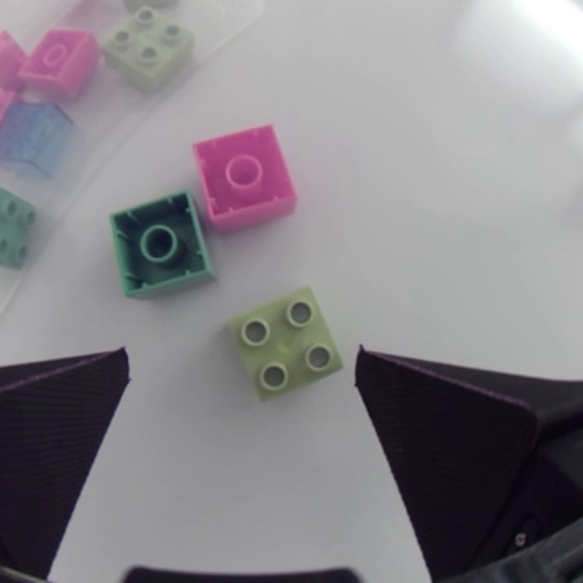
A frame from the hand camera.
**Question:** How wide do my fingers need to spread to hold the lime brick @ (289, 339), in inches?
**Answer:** 1.2 inches

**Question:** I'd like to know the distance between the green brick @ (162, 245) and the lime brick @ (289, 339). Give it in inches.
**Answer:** About 2.2 inches.

